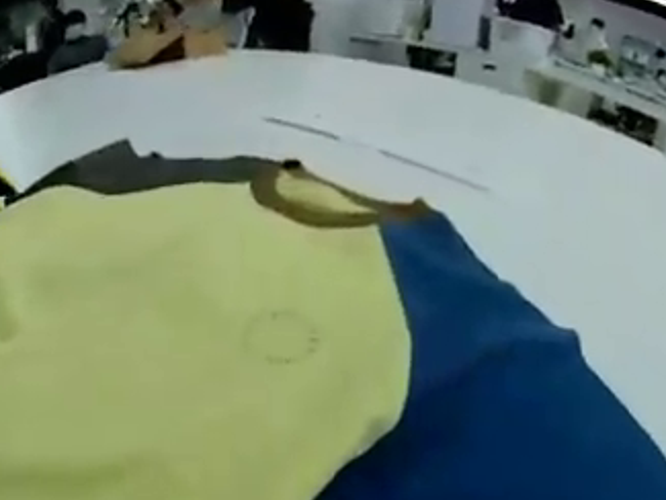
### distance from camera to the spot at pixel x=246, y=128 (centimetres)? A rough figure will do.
Measured from the camera, the spot at pixel x=246, y=128 is 47 centimetres away.

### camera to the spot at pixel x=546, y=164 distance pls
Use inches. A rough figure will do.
From the viewpoint of this photo, the spot at pixel x=546, y=164 is 17 inches away.

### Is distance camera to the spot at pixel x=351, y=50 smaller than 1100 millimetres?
nope

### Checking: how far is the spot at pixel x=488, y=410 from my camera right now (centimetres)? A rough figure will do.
The spot at pixel x=488, y=410 sits 15 centimetres from the camera.

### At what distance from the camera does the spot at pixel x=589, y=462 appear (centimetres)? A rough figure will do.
Relative to the camera, the spot at pixel x=589, y=462 sits at a depth of 13 centimetres.

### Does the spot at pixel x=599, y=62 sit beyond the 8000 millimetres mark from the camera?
nope

